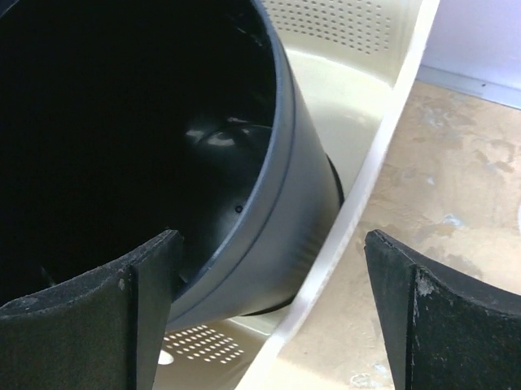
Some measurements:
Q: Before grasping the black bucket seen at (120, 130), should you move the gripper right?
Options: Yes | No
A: No
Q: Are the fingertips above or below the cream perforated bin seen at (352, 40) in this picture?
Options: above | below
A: below
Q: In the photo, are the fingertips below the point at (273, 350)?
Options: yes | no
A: no
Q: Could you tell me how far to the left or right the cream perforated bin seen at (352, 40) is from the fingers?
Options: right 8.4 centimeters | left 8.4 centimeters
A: right 8.4 centimeters
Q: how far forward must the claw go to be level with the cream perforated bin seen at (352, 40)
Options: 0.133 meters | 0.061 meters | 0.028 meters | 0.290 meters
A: 0.290 meters
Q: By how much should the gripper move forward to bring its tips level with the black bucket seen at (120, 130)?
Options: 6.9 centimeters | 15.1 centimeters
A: 15.1 centimeters
